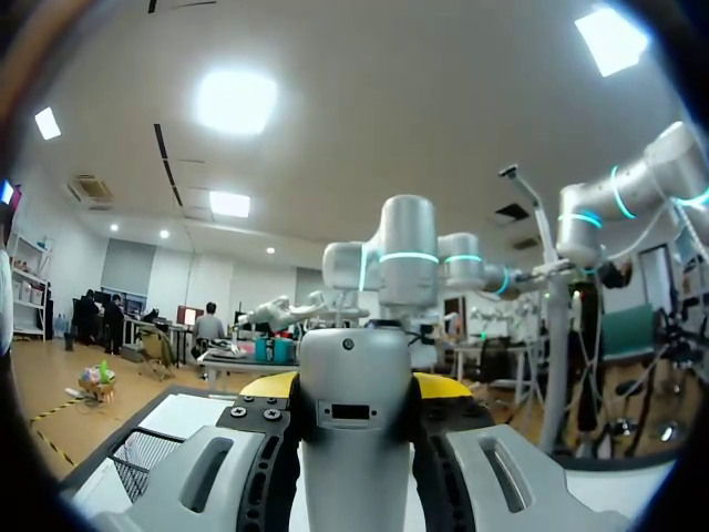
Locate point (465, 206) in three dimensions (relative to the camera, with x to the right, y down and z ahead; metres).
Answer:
(1.436, -0.920, 2.878)

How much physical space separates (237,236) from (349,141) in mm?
2826

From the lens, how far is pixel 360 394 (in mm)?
76

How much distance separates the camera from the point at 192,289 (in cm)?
390.9

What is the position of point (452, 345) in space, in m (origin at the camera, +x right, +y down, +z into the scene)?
(1.732, 1.335, 4.036)

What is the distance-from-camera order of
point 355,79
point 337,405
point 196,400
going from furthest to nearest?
point 355,79 > point 196,400 > point 337,405

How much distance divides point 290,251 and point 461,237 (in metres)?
4.190

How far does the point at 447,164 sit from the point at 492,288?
188.7cm

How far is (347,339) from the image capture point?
0.268ft

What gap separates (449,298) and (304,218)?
4.148 m

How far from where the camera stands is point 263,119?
152.5cm

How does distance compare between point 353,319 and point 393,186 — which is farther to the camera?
point 393,186

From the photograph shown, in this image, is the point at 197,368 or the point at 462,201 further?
the point at 197,368

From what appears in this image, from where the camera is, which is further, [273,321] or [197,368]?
[197,368]

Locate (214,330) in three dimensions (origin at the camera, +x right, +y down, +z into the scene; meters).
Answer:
(-2.388, 0.927, 3.232)

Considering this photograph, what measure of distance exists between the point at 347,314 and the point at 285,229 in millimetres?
2276

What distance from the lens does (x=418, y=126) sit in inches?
67.37

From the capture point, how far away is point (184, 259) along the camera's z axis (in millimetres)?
4009

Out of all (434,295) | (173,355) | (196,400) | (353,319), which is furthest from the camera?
(173,355)

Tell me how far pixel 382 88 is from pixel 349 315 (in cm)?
199.2

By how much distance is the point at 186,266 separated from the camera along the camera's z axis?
400.6 centimetres

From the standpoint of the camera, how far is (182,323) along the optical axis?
3483 mm

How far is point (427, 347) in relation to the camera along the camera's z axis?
0.334 meters
